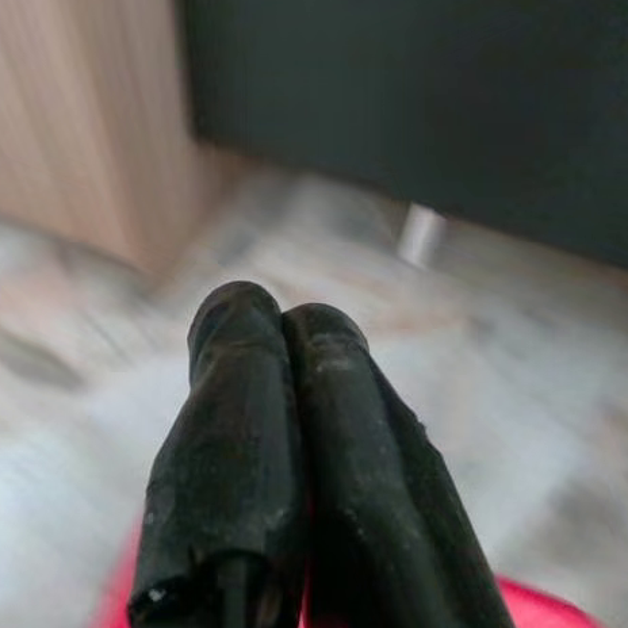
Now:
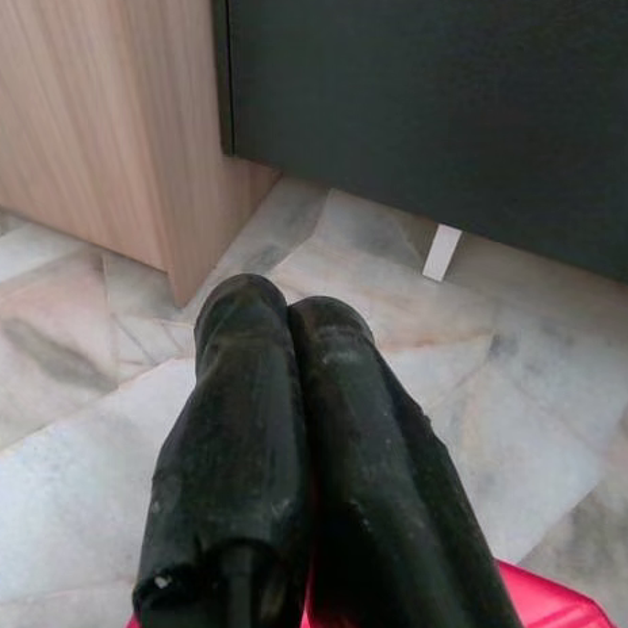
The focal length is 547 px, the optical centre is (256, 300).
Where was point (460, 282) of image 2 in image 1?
[438, 266]
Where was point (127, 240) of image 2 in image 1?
[91, 231]
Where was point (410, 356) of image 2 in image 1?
[390, 344]
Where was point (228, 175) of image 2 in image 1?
[195, 162]
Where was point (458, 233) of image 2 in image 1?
[435, 215]
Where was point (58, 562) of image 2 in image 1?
[27, 569]
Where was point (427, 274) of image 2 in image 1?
[404, 258]
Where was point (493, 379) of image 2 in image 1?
[471, 364]
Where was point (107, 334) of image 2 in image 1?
[74, 330]
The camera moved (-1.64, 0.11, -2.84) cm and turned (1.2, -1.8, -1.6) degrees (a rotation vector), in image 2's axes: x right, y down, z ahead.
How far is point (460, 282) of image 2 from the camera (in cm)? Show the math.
Match in image 1: (438, 266)
Lens distortion: small
With the camera's turn undone = (438, 266) rotated by (-1.2, 1.8, 1.6) degrees = (458, 283)
Parallax in x = 458 − 460 = -2 px, too small to triangulate
Depth ≈ 99.7 cm
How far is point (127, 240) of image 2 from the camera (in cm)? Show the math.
Match in image 1: (91, 231)
Lens distortion: small
With the camera's turn undone = (91, 231) rotated by (-1.2, 1.8, 1.6) degrees = (112, 239)
Parallax in x = 112 − 127 = -15 px
Pixels from centre = 112 − 256 = -144 px
Depth = (focal length × move right − pixels from centre × move ahead) / parallax = (547 × (-1.64) − (-144) × (-2.84)) / (-15) = (-897.08 − 408.96) / (-15) = -1306.04 / (-15) = 87.1 cm
